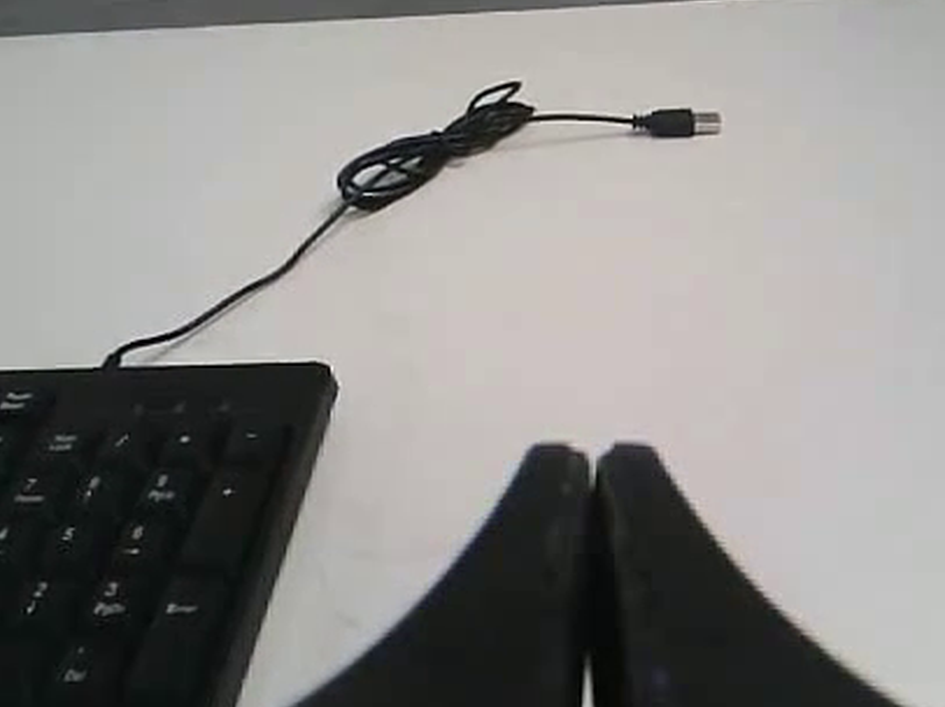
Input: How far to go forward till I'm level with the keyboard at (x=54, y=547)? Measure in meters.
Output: Measured along the approach axis, the fingertips are short of the keyboard at (x=54, y=547) by 0.154 m.
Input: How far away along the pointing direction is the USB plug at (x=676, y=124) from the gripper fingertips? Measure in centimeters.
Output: Projected onto the approach axis, the distance from the fingertips to the USB plug at (x=676, y=124) comes to 39.1 cm.
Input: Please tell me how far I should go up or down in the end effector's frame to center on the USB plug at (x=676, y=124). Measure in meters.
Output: The up/down offset of the USB plug at (x=676, y=124) from the tool axis, in gripper coordinates, is 0.044 m down.
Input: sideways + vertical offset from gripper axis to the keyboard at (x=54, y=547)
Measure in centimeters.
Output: To center the keyboard at (x=54, y=547) on the tool axis, the gripper moves 13.3 cm left and 9.8 cm down.
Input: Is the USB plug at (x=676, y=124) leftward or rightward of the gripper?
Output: Horizontally, the USB plug at (x=676, y=124) is offset from the gripper to the right.
